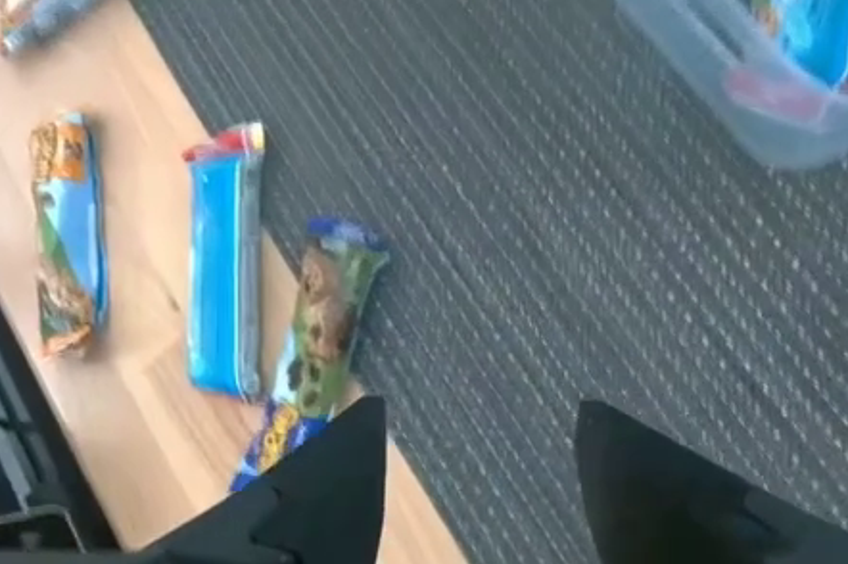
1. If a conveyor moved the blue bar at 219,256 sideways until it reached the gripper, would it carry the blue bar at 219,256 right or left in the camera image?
right
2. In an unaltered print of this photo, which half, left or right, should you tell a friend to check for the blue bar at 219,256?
left
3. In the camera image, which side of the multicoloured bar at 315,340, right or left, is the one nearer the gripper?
right
